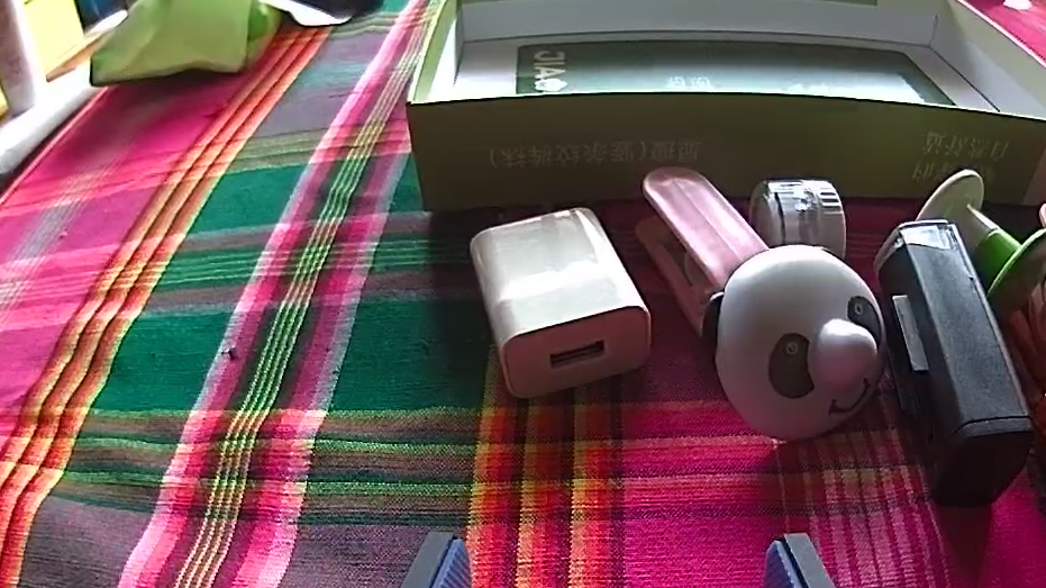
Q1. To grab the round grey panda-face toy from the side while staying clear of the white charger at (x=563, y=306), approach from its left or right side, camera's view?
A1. right

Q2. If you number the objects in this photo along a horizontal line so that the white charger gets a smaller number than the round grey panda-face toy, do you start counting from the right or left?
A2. left

